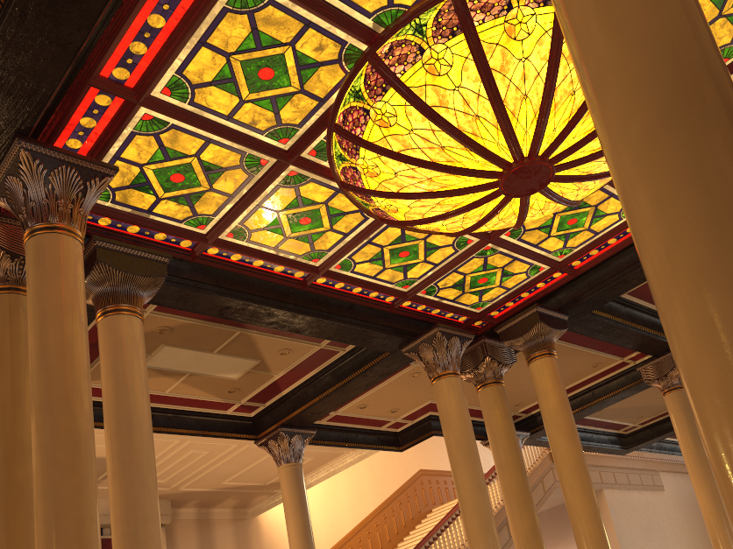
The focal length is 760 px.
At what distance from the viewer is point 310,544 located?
33.3ft

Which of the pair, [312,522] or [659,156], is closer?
[659,156]

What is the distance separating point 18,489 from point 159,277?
7.02 feet

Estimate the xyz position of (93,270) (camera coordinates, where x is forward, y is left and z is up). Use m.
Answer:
(6.31, 2.15, 0.01)

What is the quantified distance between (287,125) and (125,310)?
1.94 metres

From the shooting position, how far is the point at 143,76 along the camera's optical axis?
545cm

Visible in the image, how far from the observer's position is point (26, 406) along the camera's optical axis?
17.7 feet

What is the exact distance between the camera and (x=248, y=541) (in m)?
15.5

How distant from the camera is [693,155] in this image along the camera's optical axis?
1800mm

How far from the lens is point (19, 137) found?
5290 mm

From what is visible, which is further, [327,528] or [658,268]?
[327,528]

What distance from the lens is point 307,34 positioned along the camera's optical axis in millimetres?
5404

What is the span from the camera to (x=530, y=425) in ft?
44.5

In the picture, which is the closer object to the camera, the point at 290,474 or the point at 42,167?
the point at 42,167

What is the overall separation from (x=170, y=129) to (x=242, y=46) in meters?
0.90

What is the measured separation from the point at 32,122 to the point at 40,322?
1283 millimetres

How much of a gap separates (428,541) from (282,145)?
948 cm

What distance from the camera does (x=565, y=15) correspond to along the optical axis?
2.24 metres

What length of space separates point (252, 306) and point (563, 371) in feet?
19.9

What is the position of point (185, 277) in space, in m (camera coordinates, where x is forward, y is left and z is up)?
(7.23, 1.65, -0.04)

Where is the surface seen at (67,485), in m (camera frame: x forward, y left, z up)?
(4.41, 1.72, -1.22)

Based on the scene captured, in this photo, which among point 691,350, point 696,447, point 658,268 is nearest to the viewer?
point 691,350

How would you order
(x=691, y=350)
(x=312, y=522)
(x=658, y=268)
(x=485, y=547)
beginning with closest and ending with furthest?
(x=691, y=350), (x=658, y=268), (x=485, y=547), (x=312, y=522)
